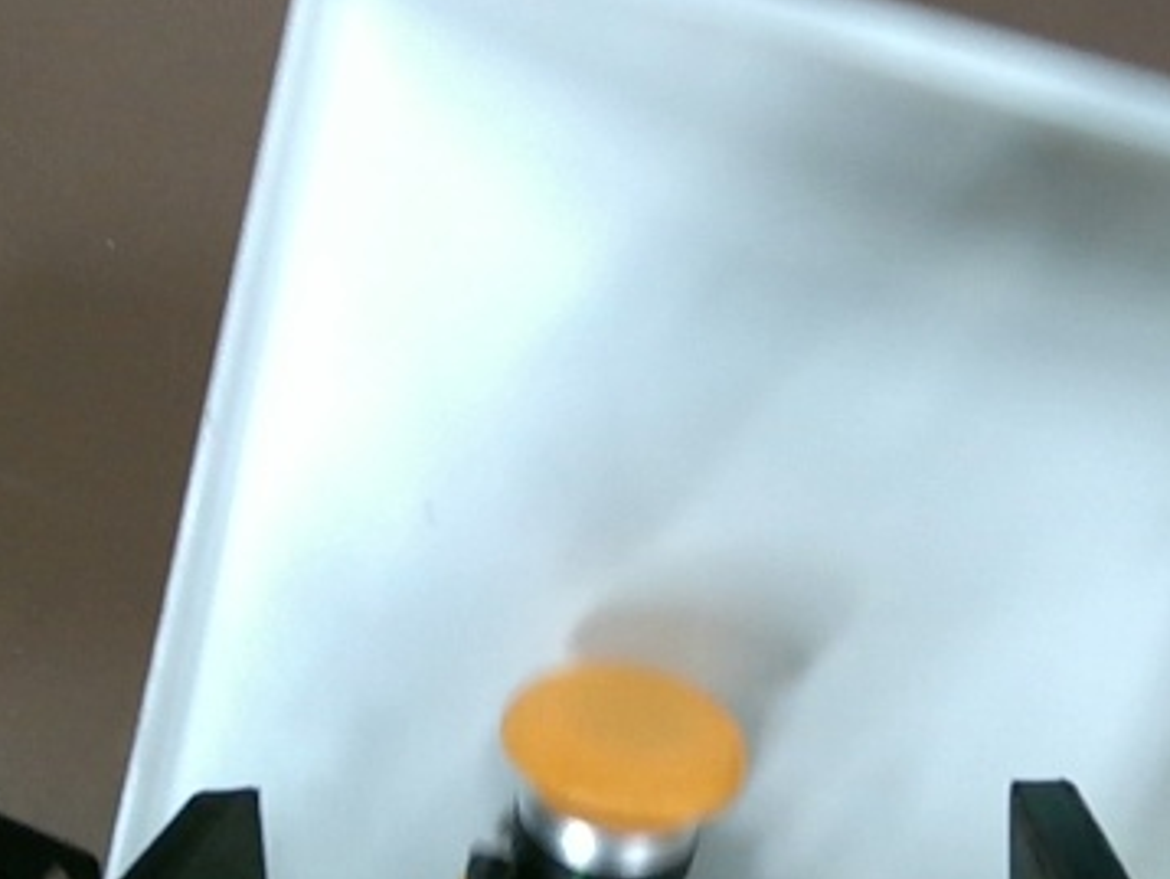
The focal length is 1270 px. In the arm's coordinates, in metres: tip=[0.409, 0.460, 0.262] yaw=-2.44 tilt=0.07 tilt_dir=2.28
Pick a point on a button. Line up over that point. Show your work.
Button: at (609, 782)
Going straight down, the gripper lands at: (655, 614)
Offset right in the picture ~ -0.007 m
Offset up in the picture ~ -0.019 m
Picture right, in the arm's axes = (cos(yaw), sin(yaw)) = (cos(-2.44), sin(-2.44)) = (-0.764, -0.645)
Picture up, in the arm's axes = (-sin(yaw), cos(yaw)) = (0.645, -0.764)
Move = offset right * picture right + offset up * picture up = -0.007 * (-0.764, -0.645) + (-0.019) * (0.645, -0.764) = (-0.007, 0.019) m
Goal = tip + move = (0.409, 0.460) + (-0.007, 0.019) = (0.402, 0.479) m
Distance to move = sqrt((-0.007)**2 + 0.019**2) = 0.02025 m
Lined up before moving (within 0.02 m)? 0.02025 >= 0.02, so no
